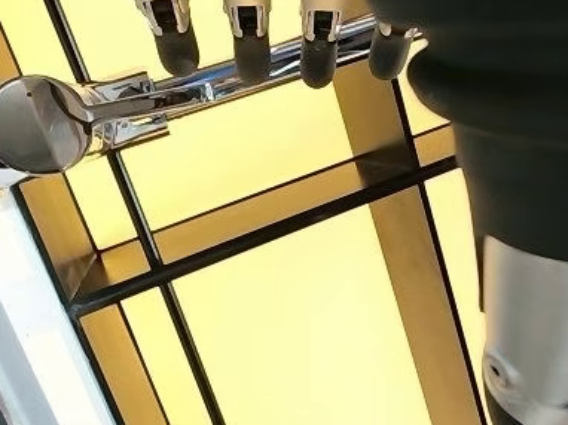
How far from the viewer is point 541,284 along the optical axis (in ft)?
0.230

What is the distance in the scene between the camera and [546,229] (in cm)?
6.5

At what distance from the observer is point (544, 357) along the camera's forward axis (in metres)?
0.077

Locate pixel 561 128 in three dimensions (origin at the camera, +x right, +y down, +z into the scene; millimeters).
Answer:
(33, -10, 56)

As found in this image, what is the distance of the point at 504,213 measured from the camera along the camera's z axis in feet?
0.222

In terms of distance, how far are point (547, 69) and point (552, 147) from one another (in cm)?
1.0

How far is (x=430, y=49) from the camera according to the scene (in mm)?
63

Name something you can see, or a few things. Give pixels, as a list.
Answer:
- tap (46, 118)

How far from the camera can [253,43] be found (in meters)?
0.182

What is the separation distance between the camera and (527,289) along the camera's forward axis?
72 millimetres

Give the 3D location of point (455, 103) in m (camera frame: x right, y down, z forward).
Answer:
(0.023, -0.015, 0.063)

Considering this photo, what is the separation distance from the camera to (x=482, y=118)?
0.201 feet
